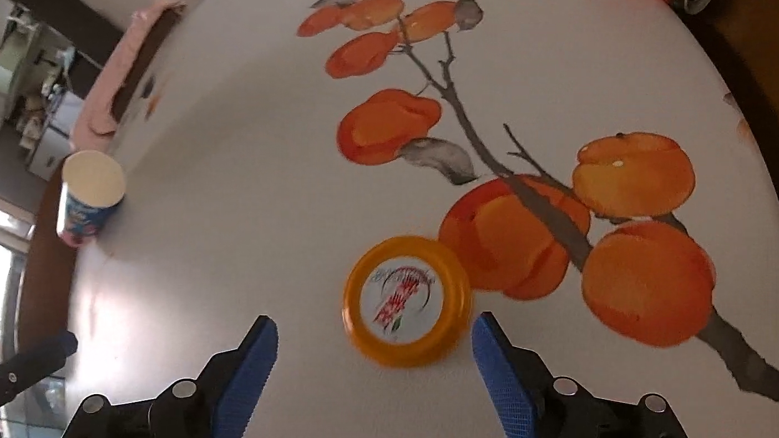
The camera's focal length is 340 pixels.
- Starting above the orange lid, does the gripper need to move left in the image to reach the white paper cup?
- yes
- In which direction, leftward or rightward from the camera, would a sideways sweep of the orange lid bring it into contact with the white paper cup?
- leftward
